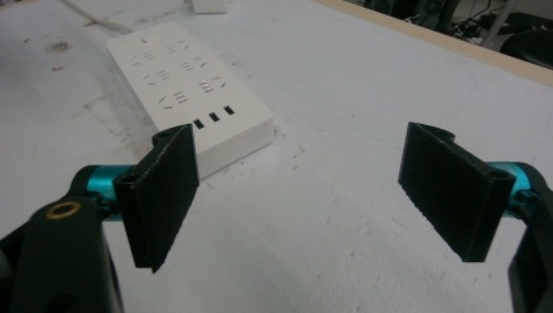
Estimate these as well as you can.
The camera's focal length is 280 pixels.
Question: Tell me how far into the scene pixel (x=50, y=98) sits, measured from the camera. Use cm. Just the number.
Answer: 29.7

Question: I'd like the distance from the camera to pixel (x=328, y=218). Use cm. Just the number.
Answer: 20.6

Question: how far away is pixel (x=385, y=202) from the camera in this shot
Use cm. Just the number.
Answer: 21.4

